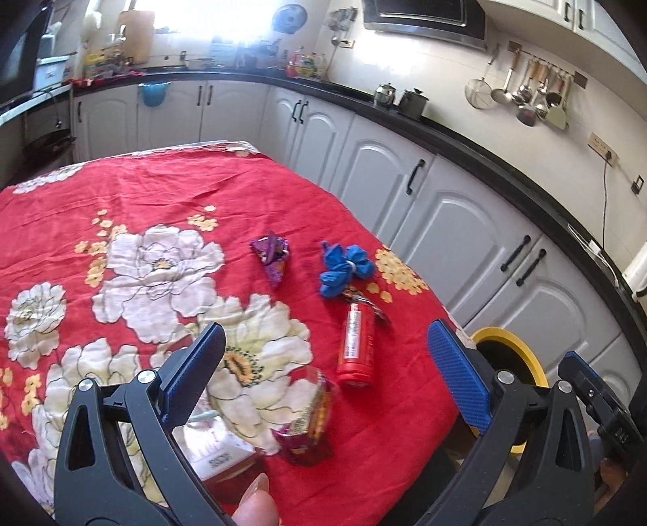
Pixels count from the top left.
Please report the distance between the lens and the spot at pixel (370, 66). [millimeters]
Approx. 1298 millimeters.
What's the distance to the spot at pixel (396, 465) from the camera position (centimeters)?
Approx. 15.5 centimeters.
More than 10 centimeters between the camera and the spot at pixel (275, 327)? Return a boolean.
True
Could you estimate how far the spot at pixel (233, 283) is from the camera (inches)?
Approx. 10.1 inches.
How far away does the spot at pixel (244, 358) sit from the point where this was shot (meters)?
Approx. 0.200 meters.
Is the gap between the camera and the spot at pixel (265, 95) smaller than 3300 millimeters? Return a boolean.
True
